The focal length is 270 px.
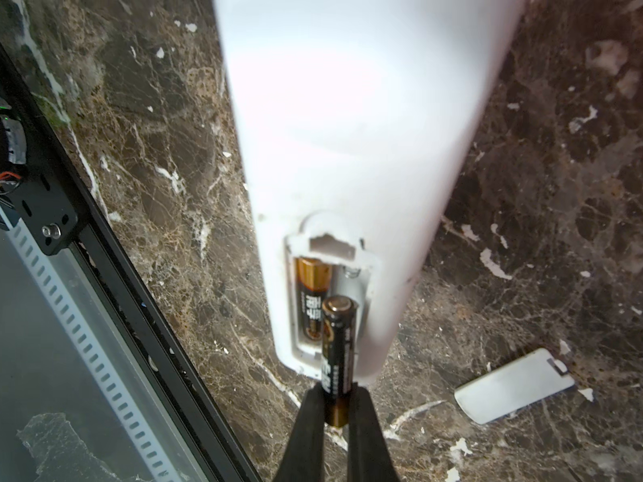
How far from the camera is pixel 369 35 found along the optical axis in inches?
1.63

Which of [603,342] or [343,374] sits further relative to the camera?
[603,342]

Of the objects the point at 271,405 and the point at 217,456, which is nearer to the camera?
the point at 271,405

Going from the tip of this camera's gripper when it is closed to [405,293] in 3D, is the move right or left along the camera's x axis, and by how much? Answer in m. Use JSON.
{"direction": "right", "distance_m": 0.020}

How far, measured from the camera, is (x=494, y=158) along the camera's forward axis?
0.468ft

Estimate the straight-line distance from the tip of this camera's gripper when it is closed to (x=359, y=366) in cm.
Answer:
1.5

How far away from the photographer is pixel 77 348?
291mm

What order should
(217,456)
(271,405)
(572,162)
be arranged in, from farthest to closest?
(217,456) > (271,405) > (572,162)

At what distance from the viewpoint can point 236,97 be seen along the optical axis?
5.4 centimetres

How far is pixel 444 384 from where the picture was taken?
0.17 metres

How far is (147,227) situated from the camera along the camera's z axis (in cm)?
23.4

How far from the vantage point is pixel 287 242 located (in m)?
0.07

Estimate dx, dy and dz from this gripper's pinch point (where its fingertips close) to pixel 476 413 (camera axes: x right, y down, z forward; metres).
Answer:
(0.095, 0.048, 0.070)

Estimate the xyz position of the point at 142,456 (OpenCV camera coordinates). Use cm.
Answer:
(-18.7, 21.1, 28.5)

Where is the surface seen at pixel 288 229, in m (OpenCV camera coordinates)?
(-0.008, -0.002, 0.068)

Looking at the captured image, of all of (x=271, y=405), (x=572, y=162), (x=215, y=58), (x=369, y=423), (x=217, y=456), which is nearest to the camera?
(x=369, y=423)

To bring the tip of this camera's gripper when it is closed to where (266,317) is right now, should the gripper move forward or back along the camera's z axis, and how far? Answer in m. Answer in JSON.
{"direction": "forward", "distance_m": 0.116}

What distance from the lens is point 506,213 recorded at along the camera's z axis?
14.4 centimetres

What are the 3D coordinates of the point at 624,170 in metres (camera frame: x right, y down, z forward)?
(0.146, -0.032, 0.125)

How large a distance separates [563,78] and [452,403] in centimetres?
18.1

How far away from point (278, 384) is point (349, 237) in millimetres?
190

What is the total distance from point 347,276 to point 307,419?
0.04 metres

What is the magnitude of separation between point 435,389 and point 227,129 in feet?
0.71

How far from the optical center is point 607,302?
0.14 meters

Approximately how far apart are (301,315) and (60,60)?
0.975 ft

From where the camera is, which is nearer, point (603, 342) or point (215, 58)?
point (603, 342)

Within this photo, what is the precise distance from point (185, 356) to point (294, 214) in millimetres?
238
